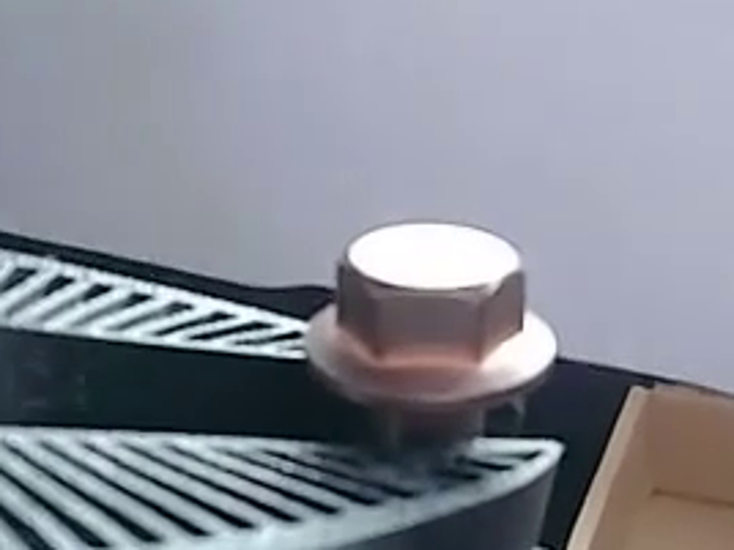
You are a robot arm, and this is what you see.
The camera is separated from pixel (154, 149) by 59.5 centimetres.
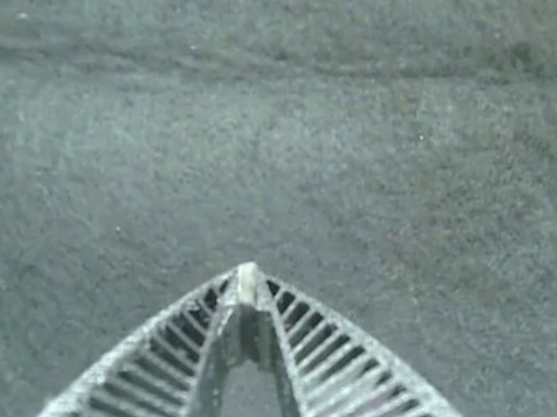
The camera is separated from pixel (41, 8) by 18.4 centimetres.
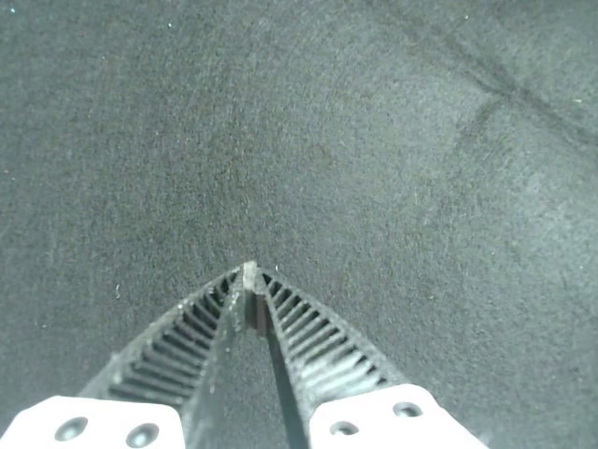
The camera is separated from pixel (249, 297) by 11.9 centimetres.
